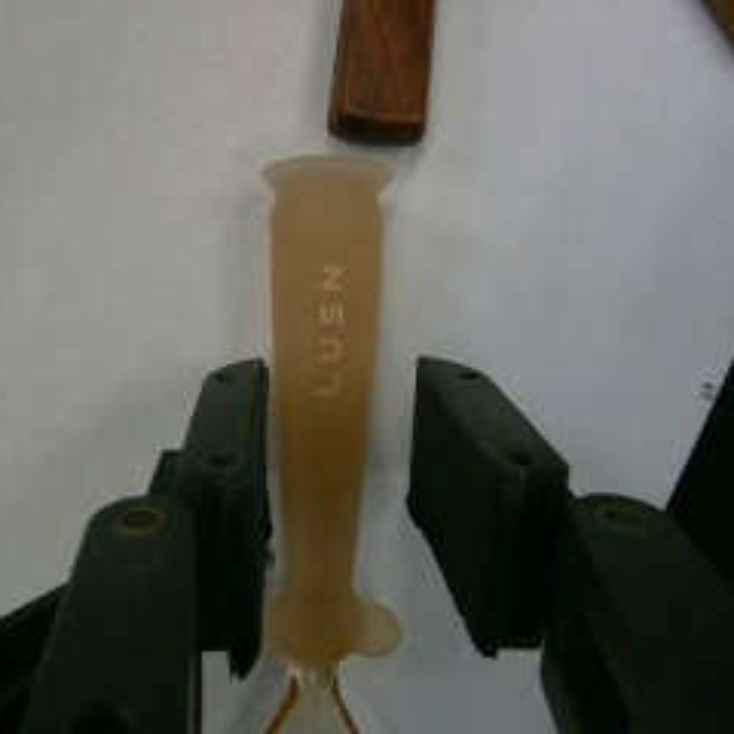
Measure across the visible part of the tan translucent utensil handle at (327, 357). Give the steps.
Real size ~ 8.0 cm
Opposite edges: (325, 157), (332, 662)
Size in pixels = sqrt((332 - 325)**2 + (662 - 157)**2) = 505 px
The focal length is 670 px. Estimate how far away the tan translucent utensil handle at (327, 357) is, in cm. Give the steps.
Distance from the camera = focal length * real size / size in pixels = 670 * 8.0 / 505 = 10.6 cm
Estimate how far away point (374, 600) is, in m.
0.109
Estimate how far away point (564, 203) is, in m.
0.121
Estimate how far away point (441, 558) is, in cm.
8.9
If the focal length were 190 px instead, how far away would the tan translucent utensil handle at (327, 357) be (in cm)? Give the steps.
Distance from the camera = focal length * real size / size in pixels = 190 * 8.0 / 505 = 3.0 cm
